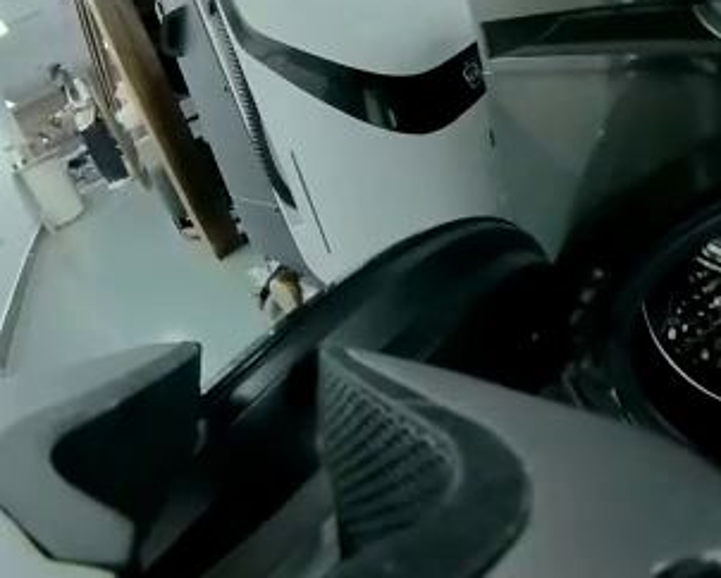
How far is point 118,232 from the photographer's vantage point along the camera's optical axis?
2.36 meters

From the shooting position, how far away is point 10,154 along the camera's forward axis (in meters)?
2.59

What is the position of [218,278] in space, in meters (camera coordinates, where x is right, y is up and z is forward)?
(-0.627, 0.027, 1.553)

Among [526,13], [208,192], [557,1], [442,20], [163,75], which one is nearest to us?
[557,1]

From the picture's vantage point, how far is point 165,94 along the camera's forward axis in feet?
3.74

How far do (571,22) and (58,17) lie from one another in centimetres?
602.7

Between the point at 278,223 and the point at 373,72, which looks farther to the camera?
the point at 278,223

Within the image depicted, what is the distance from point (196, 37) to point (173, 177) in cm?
91.5

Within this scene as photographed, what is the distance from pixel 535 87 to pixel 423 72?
0.33 m

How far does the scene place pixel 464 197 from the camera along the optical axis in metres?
0.68

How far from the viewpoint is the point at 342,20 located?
449 mm

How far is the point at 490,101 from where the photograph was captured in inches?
11.61

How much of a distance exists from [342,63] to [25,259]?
3.34 meters

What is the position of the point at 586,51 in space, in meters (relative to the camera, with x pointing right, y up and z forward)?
(0.166, 0.147, 0.204)

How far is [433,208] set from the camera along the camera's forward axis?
25.77 inches

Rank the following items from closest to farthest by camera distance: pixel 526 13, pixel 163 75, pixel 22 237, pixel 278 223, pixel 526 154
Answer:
pixel 526 13
pixel 526 154
pixel 278 223
pixel 163 75
pixel 22 237

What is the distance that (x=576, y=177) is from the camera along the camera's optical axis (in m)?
0.28

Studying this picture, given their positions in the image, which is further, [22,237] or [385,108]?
[22,237]

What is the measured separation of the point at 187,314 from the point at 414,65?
4.373 ft

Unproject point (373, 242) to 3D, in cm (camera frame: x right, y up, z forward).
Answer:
(2.7, 8.8, 70.8)

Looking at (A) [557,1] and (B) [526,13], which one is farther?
(B) [526,13]

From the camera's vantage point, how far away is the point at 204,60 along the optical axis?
62.5 cm

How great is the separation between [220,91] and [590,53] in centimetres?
71.6
